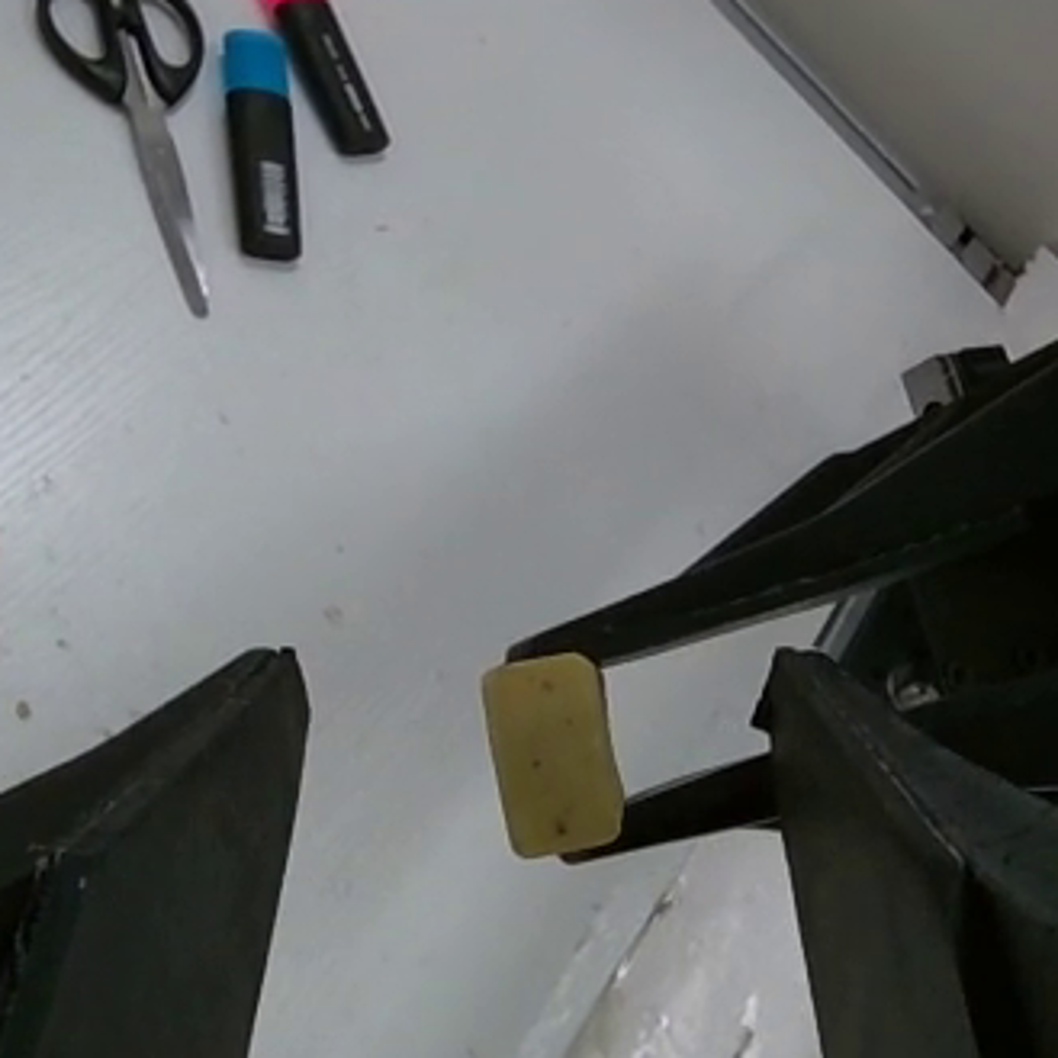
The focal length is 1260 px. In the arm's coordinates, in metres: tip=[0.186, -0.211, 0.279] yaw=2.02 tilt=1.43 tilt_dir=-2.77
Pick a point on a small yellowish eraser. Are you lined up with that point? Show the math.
Small yellowish eraser: pixel (551, 754)
Going straight down, the gripper lands at: (99, 1005)
Gap right in the picture ≈ 0.004 m
Gap up in the picture ≈ -0.008 m (measured parallel to the ground, though from here the point appears above the landing spot)
Picture right, in the arm's axes = (cos(yaw), sin(yaw)) = (cos(2.02), sin(2.02)) = (-0.434, 0.901)
Picture up, in the arm's axes = (-sin(yaw), cos(yaw)) = (-0.901, -0.434)
Move = gap right × picture right + gap up × picture up = 0.004 × (-0.434, 0.901) + (-0.008) × (-0.901, -0.434) = (0.005, 0.007) m
New position = tip + move = (0.186, -0.211) + (0.005, 0.007) = (0.191, -0.204) m
Distance to move = √(0.005² + 0.007²) = 0.009 m
Lined up (within 0.02 m)? 0.009 < 0.02, so yes
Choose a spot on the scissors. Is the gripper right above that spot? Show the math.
Scissors: pixel (133, 85)
Going straight down, the gripper lands at: (99, 1005)
Gap right in the picture ≈ -0.051 m (measured parallel to the ground, though from here the point appears right of the landing spot)
Gap up in the picture ≈ 0.336 m
Picture right, in the arm's axes = (cos(yaw), sin(yaw)) = (cos(2.02), sin(2.02)) = (-0.434, 0.901)
Picture up, in the arm's axes = (-sin(yaw), cos(yaw)) = (-0.901, -0.434)
Move = gap right × picture right + gap up × picture up = -0.051 × (-0.434, 0.901) + 0.336 × (-0.901, -0.434) = (-0.281, -0.192) m
New position = tip + move = (0.186, -0.211) + (-0.281, -0.192) = (-0.095, -0.403) m
Distance to move = √((-0.281)² + (-0.192)²) = 0.340 m
Lined up (within 0.02 m)? 0.340 ≥ 0.02, so no
